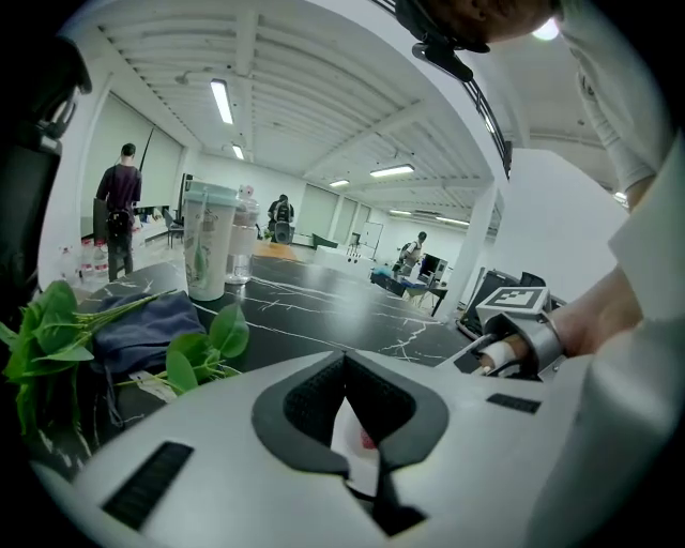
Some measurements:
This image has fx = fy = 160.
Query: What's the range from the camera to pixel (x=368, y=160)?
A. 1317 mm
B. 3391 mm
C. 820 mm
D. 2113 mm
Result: B
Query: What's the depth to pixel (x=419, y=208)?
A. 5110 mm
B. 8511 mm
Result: A
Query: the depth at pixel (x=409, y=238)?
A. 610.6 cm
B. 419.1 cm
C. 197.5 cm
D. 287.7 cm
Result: A
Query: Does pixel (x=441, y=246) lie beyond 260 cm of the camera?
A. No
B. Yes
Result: B
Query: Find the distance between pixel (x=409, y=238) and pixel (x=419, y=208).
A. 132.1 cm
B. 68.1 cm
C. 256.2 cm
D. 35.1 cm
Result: A
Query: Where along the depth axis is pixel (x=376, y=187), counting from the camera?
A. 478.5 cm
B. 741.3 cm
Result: A
